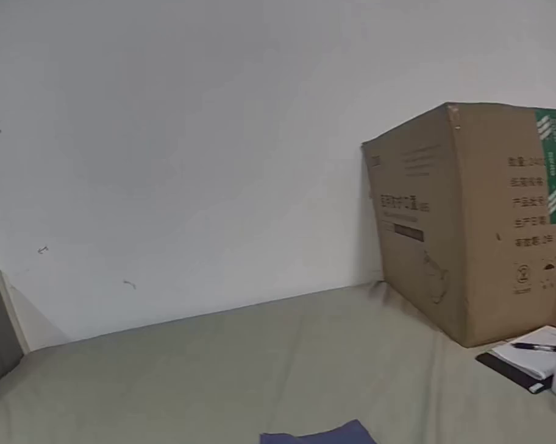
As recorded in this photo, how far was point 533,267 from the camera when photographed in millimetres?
619

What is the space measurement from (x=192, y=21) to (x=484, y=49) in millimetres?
1118

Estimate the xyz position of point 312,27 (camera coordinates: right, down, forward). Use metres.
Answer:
(0.127, -0.720, 1.169)

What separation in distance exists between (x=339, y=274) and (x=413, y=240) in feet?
1.288

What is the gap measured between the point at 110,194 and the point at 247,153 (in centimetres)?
51.1

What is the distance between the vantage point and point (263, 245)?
3.993ft

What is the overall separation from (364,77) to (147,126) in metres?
0.778

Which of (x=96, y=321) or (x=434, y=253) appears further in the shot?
(x=96, y=321)

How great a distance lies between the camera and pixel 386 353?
26.38 inches

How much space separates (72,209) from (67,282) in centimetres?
28.9

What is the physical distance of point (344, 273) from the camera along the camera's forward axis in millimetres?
1235

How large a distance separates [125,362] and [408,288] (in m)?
0.861

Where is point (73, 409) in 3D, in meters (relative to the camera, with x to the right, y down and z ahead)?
(-0.478, 0.405, 0.620)

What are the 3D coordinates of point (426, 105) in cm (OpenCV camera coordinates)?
(54.2, -46.1, 120.5)

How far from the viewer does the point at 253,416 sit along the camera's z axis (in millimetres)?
521

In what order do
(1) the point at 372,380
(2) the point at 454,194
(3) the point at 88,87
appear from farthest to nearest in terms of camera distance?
1. (3) the point at 88,87
2. (2) the point at 454,194
3. (1) the point at 372,380

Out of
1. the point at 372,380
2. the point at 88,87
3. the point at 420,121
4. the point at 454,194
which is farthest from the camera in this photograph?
the point at 88,87

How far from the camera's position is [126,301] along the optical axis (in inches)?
47.35

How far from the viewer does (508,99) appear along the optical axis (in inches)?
47.50

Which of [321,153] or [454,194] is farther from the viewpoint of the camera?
[321,153]

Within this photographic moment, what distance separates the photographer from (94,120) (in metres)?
1.155

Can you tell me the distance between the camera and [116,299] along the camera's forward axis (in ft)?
3.934

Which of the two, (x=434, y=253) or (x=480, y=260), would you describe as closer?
(x=480, y=260)
